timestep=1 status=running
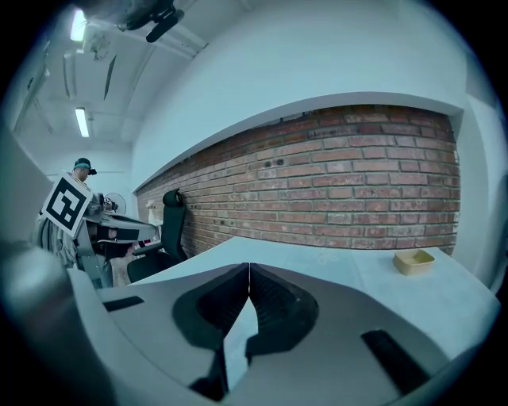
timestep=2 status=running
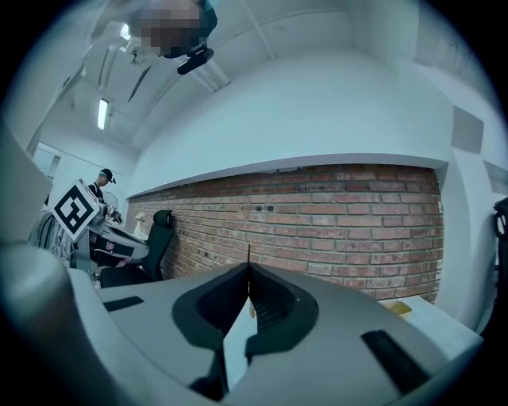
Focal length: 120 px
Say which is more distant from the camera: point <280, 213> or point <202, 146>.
Point <202, 146>.
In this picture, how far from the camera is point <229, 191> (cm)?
It's about 84.3 cm away.
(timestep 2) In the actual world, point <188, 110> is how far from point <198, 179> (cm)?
Estimated: 147.9 cm.
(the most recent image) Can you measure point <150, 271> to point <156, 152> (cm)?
Roughly 187.2 cm.
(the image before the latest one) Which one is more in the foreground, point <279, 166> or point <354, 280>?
That's point <354, 280>.
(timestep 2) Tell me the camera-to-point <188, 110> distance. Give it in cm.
146.3 cm or so.
